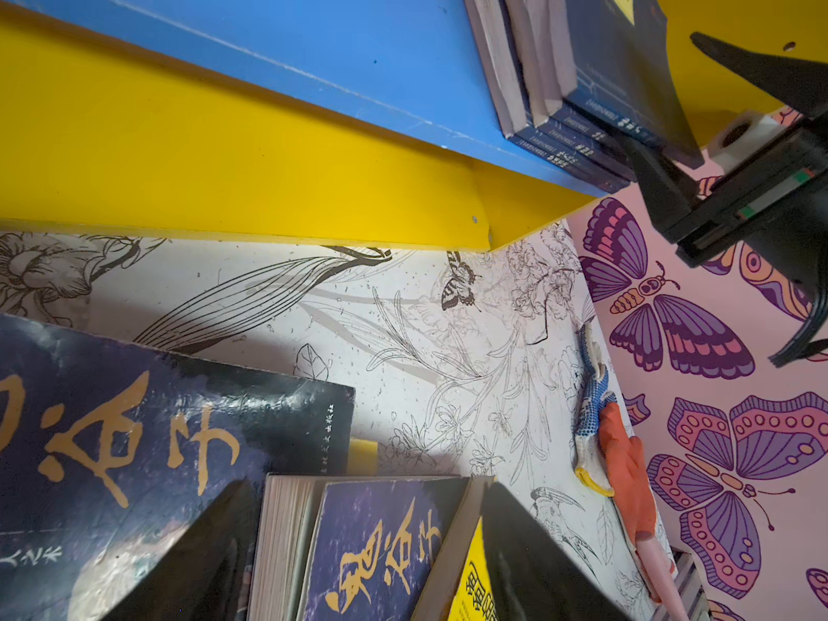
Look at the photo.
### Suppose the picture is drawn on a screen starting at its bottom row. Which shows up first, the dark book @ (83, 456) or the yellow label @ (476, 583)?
The yellow label.

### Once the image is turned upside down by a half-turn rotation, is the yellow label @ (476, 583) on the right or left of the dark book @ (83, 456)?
Left.

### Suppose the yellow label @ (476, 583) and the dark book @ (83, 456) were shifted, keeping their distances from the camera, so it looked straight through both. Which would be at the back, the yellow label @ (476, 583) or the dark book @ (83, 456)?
The yellow label.

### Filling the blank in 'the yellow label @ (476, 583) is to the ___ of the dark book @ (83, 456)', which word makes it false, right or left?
Left.

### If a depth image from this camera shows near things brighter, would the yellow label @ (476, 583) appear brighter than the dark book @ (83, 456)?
No.

